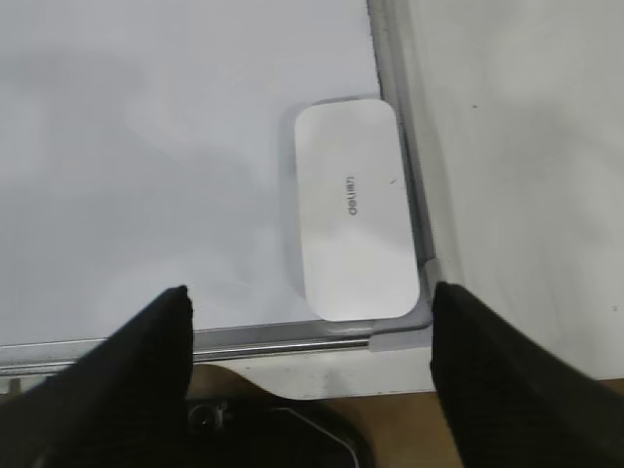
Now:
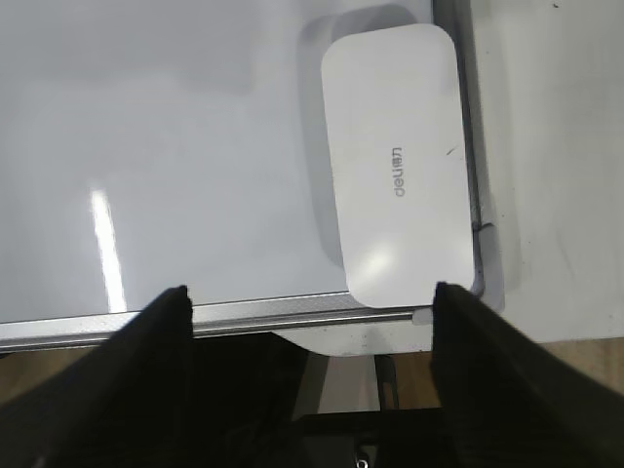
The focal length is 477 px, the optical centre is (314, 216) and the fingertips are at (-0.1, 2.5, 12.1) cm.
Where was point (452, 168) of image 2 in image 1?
[395, 195]
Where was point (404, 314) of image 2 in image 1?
[361, 341]
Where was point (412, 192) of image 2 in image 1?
[363, 213]
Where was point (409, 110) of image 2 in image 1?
[360, 148]
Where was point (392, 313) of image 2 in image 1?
[350, 339]
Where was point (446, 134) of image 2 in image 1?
[388, 167]
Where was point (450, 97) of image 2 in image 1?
[391, 139]
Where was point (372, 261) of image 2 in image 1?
[332, 280]
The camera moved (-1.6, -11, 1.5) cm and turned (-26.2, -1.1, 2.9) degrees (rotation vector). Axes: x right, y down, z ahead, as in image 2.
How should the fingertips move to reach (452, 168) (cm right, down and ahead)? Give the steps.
Match in image 1: (395, 195)
Lens distortion: small
With the camera's turn undone = (395, 195) rotated by (26.2, 1.1, -2.9) degrees = (409, -51)
Shift in y = -51 − 168 = -219 px
Pixels from centre = -51 − 216 = -267 px
Depth = (focal length × move down − pixels from centre × move ahead) ÷ shift = (477 × (-11) − (-267) × 1.5) ÷ (-219) = (-5247 − (-400.5)) ÷ (-219) = -4846.5 ÷ (-219) = 22.1 cm
Right of the camera = (x − centre x) × depth ÷ focal length = (452 − 314) × 22.1 ÷ 477 = 6.4 cm
Down from the camera = (y − centre y) × depth ÷ focal length = (168 − 216) × 22.1 ÷ 477 = -2.2 cm
Offset = (right, down, depth) − fingertips = (6.4, -2.2, 22.1) − (-0.1, 2.5, 12.1) = (6.5, -4.7, 10.0) cm
Would the fingertips close on that exact spot? no
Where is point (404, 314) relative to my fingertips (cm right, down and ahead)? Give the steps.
Match in image 1: (361, 341)
Lens distortion: small
With the camera's turn undone = (361, 341) rotated by (26.2, 1.1, -2.9) degrees = (370, 116)
Shift in y = 116 − 314 = -198 px
Pixels from centre = 116 − 216 = -100 px
Depth = (focal length × move down − pixels from centre × move ahead) ÷ shift = (477 × (-11) − (-100) × 1.5) ÷ (-198) = (-5247 − (-150)) ÷ (-198) = -5097 ÷ (-198) = 25.7 cm
Right of the camera = (x − centre x) × depth ÷ focal length = (404 − 314) × 25.7 ÷ 477 = 4.8 cm
Down from the camera = (y − centre y) × depth ÷ focal length = (314 − 216) × 25.7 ÷ 477 = 5.3 cm
Offset = (right, down, depth) − fingertips = (4.8, 5.3, 25.7) − (-0.1, 2.5, 12.1) = (4.9, 2.8, 13.6) cm
Would the fingertips close on that exact spot? no
